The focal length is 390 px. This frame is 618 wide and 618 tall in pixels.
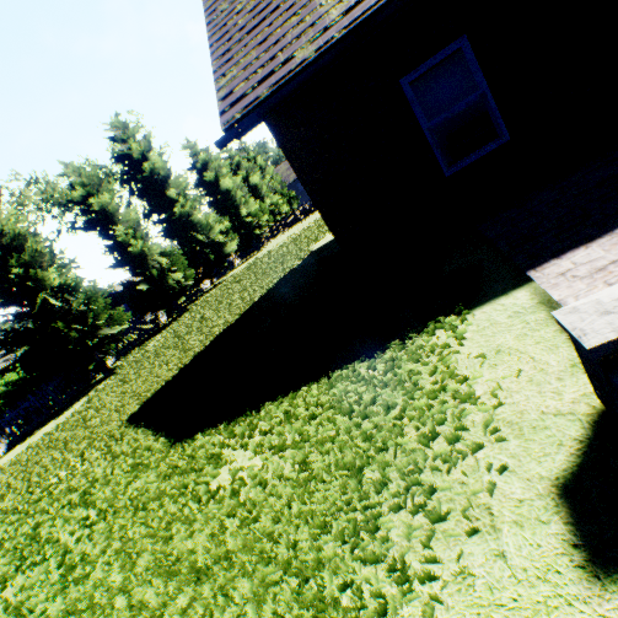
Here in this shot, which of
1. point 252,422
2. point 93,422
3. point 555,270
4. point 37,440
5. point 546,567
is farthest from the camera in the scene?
point 37,440

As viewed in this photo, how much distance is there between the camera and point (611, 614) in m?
1.50

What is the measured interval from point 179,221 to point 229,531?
30569mm

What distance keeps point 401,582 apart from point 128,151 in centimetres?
3252

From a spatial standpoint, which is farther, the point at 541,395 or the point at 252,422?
the point at 252,422

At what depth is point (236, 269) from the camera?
118ft

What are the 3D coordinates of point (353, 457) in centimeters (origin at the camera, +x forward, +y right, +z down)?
(310, 36, 120)

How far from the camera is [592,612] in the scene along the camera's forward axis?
1.54 metres

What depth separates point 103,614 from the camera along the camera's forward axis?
10.5 ft

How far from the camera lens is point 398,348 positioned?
13.7 feet

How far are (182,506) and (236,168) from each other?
48.7 m

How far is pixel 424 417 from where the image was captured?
118 inches

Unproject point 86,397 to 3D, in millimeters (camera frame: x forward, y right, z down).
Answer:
(16296, -9049, 3656)

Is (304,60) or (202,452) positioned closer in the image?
(202,452)

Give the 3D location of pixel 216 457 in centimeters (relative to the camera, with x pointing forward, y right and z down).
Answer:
(439, -102, 167)

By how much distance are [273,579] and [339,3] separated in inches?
287

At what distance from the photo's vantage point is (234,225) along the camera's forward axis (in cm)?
3940

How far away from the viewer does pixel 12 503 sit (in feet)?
25.4

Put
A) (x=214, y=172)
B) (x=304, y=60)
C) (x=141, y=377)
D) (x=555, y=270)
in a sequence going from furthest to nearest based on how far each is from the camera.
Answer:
(x=214, y=172)
(x=141, y=377)
(x=304, y=60)
(x=555, y=270)

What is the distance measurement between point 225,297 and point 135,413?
10024mm

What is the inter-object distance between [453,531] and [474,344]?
1799 mm

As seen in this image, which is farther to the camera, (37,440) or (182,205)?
(182,205)

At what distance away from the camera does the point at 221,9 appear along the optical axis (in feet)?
28.1
